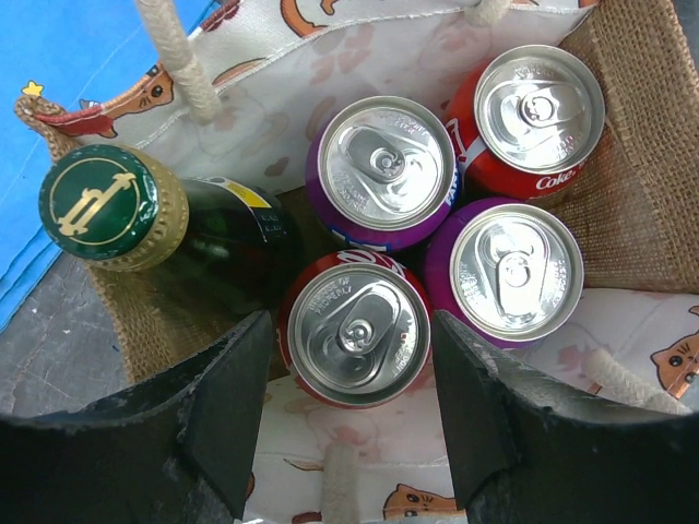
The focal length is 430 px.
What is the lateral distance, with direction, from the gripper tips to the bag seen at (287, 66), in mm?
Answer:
I'd say 24 millimetres to the left.
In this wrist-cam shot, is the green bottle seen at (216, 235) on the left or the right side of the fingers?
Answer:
The green bottle seen at (216, 235)? left.
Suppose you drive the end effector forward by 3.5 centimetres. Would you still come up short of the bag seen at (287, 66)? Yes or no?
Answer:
yes
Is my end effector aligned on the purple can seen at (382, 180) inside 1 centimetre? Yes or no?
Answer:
no
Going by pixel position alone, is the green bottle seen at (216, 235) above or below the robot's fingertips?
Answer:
The green bottle seen at (216, 235) appears above the robot's fingertips in the image.
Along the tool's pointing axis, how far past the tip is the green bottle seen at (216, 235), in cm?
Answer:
Roughly 1.3 centimetres.
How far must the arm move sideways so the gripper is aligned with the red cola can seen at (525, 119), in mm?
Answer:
Best guess: 71 millimetres to the right.
